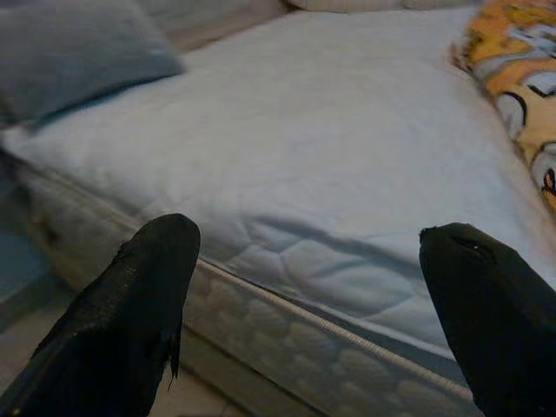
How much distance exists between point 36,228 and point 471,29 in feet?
3.88

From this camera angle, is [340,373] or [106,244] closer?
[340,373]

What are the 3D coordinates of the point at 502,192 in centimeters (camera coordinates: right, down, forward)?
(25.0, -2.1, 39.1)

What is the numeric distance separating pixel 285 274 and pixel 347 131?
10.14 inches

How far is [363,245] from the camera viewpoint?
0.37 m

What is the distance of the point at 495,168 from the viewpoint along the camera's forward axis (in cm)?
42.4

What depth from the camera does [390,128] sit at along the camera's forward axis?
1.752 feet

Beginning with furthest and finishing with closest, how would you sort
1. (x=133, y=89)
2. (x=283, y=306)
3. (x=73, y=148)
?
(x=133, y=89) > (x=73, y=148) > (x=283, y=306)

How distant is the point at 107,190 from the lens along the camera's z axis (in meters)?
0.57

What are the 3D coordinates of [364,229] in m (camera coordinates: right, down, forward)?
(0.093, 0.020, 0.380)

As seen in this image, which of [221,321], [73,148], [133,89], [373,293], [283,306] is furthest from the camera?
[133,89]

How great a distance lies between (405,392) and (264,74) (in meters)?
0.69

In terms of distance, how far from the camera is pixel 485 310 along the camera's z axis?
0.07 metres

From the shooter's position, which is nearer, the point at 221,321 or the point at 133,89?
the point at 221,321

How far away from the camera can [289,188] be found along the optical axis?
17.88 inches

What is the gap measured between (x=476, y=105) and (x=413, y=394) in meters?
0.44

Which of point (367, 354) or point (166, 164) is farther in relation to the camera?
point (166, 164)

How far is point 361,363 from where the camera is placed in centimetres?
40.3

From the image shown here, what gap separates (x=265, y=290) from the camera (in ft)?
1.46

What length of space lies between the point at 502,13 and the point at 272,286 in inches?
38.31

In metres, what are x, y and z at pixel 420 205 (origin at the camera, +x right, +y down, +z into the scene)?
(0.159, -0.006, 0.394)

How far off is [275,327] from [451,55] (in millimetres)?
680

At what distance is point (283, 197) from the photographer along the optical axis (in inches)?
17.43
